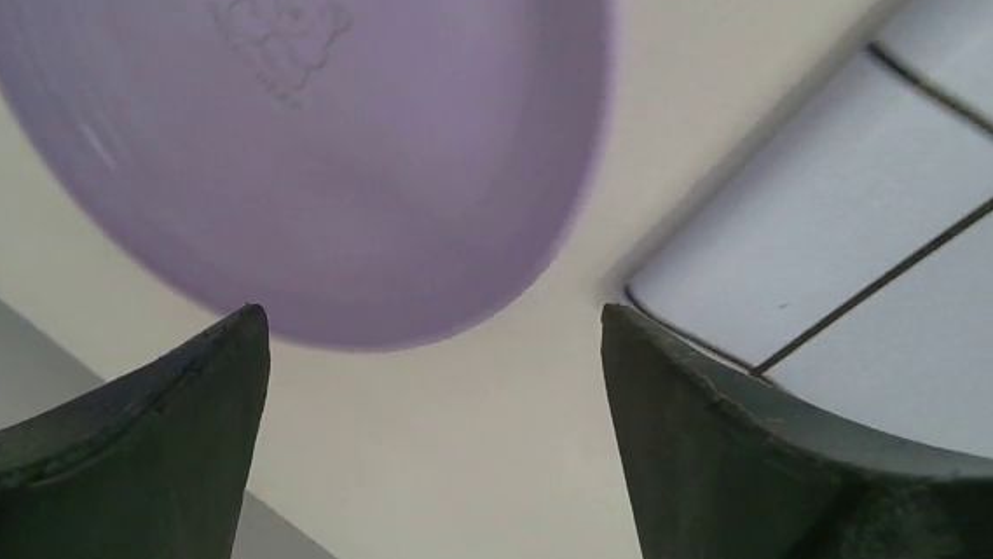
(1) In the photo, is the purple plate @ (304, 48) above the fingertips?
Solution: Yes.
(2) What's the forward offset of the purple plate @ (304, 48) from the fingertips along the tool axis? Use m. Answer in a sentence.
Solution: Moving straight along its axis, the tool tip reaches the level of the purple plate @ (304, 48) after 0.093 meters.
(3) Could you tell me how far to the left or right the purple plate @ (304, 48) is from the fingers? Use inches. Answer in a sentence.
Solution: Laterally, the purple plate @ (304, 48) lies away from the gripper tips by 1.5 inches left.
